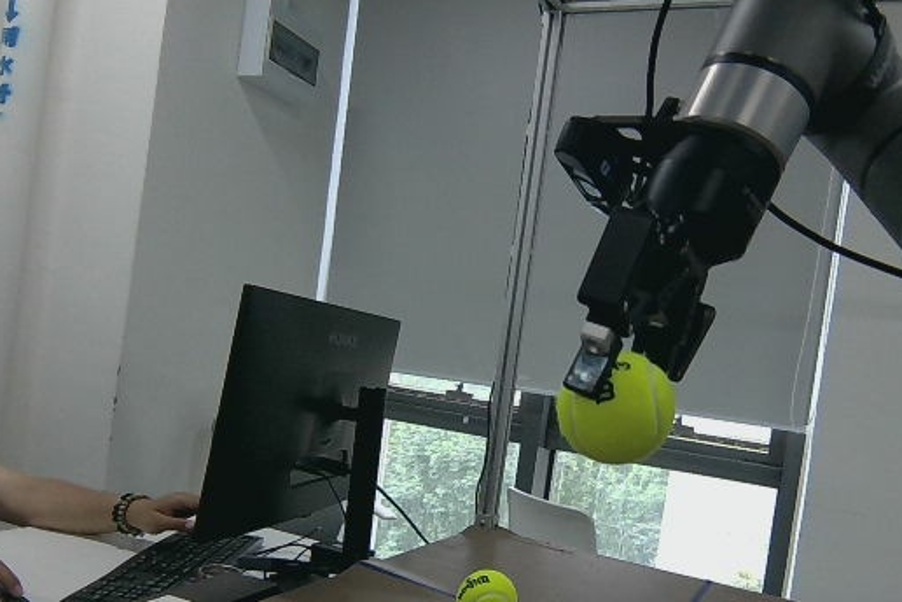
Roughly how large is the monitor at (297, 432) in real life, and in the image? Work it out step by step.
True span ≈ 31.6 cm
Edges: (284, 524), (318, 301)
Span in pixels = sqrt((318 - 284)^2 + (524 - 301)^2) = 226 px
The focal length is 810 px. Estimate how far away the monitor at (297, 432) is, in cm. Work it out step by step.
Depth = focal length * true span / span in pixels = 810 * 31.6 / 226 = 113.3 cm
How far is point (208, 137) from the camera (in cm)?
226.8
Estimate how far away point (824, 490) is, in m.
2.235
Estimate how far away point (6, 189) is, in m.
2.076
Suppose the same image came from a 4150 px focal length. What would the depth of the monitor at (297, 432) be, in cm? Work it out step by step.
Depth = focal length * true span / span in pixels = 4150 * 31.6 / 226 = 580.3 cm
